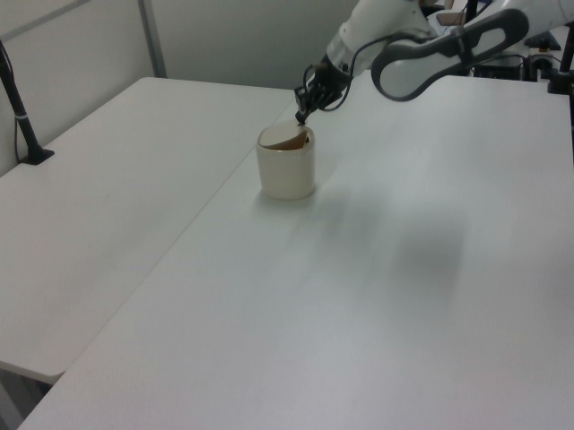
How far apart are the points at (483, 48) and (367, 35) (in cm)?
21.1
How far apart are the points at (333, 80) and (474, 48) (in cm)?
29.0
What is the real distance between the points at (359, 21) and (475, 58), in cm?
22.0
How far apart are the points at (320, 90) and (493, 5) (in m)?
0.37
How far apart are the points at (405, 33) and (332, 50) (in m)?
0.14
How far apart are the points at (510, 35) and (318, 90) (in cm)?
38.5
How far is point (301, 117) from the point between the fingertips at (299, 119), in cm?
1.8
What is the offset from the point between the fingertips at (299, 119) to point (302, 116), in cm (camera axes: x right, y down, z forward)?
0.7, -0.2, -2.0
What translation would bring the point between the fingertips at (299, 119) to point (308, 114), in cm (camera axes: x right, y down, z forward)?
1.9, -0.7, -2.6
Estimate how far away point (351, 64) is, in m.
1.03
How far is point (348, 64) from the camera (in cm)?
103.3
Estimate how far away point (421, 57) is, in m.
0.90
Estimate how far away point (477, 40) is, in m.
0.86
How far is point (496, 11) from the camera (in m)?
0.85
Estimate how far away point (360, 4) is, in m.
0.97
